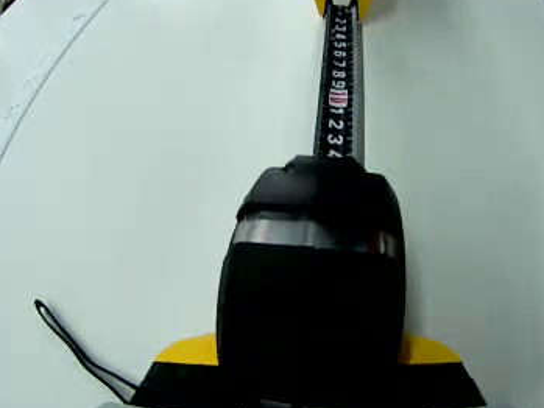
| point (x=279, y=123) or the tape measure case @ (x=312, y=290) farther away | Point (x=279, y=123) |
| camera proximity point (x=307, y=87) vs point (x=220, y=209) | Point (x=220, y=209) |
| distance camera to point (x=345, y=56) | 0.210 m |
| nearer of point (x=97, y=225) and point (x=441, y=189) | Point (x=441, y=189) |
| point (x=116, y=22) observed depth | 0.318 m |
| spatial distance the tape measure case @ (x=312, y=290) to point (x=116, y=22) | 0.391 m |
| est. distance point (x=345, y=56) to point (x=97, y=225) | 0.201 m |
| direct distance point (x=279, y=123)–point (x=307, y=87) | 0.034 m |
